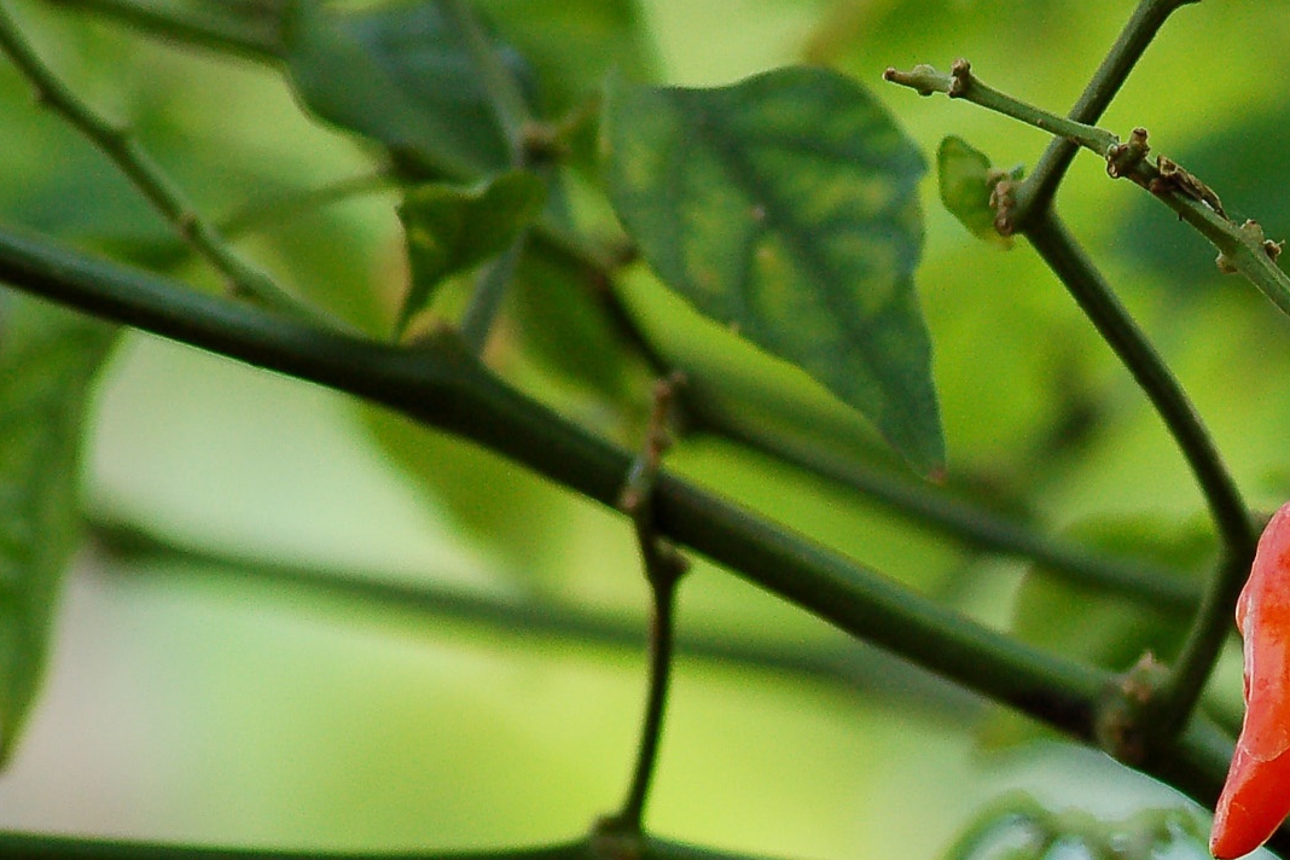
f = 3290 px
From the camera, how far is the green leaf at <791, 233>? -> about 29 centimeters
check: width of the green leaf at <791, 233> < 6 centimeters? Write 1 for yes and 0 for no. -> 1
